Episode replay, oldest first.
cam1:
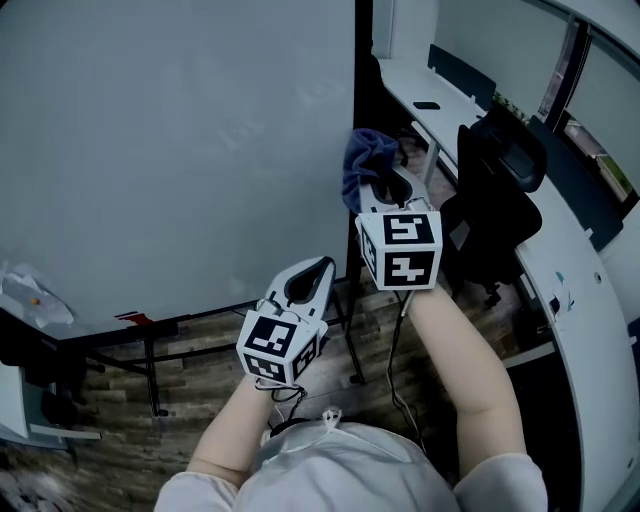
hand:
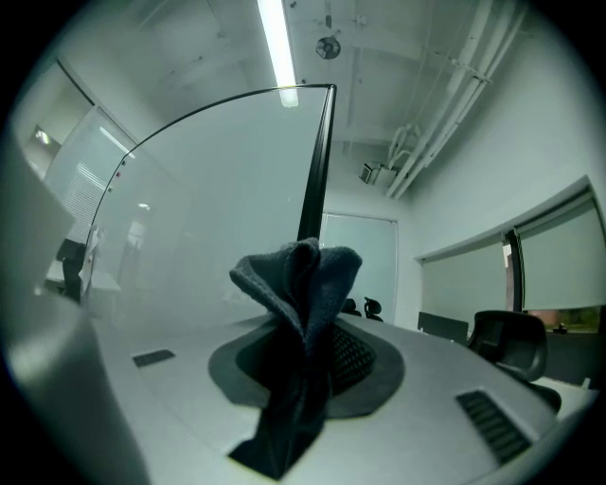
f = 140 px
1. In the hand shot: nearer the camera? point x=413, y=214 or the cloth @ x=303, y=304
That would be the cloth @ x=303, y=304.
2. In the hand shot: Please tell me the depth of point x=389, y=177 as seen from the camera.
Point x=389, y=177 sits about 2.05 metres away.
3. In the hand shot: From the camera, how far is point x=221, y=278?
It's 0.15 metres away.
